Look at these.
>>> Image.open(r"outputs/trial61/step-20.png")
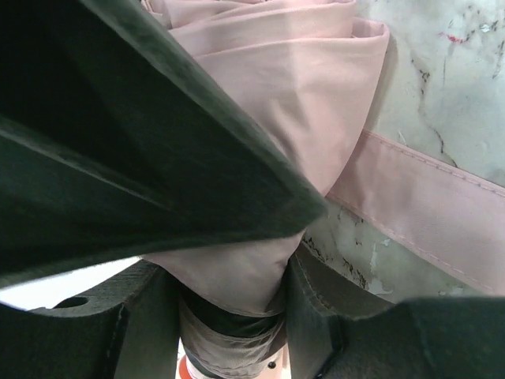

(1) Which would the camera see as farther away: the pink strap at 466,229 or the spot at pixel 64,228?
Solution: the pink strap at 466,229
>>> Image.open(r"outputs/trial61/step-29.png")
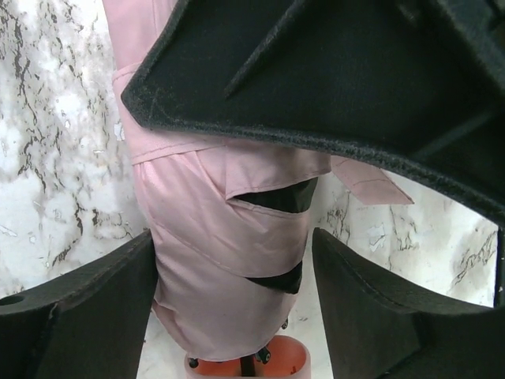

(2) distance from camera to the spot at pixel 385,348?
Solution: The spot at pixel 385,348 sits about 0.069 meters away.
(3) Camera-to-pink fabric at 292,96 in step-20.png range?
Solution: The depth is 0.091 meters.
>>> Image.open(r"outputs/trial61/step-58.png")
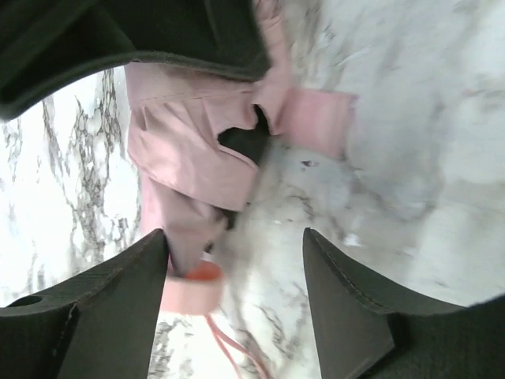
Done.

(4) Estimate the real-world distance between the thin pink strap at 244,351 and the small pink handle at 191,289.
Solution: Looks like 0.085 meters.
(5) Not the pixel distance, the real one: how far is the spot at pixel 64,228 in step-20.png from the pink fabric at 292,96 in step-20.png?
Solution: Roughly 0.062 meters.
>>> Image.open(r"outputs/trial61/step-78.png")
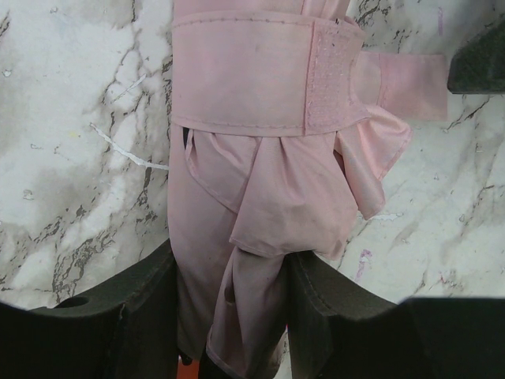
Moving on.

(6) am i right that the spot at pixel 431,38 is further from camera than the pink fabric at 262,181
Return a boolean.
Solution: True
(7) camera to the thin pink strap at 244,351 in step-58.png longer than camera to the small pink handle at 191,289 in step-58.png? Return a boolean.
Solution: True
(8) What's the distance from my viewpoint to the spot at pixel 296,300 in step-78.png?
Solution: Depth: 0.081 meters.
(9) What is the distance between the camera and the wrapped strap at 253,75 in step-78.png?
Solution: Estimated at 0.088 meters.
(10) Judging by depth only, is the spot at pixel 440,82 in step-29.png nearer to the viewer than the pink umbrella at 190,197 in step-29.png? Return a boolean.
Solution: True
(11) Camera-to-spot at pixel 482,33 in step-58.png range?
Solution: Approximately 0.133 meters.
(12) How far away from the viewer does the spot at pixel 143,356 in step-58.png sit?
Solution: Around 0.110 meters.
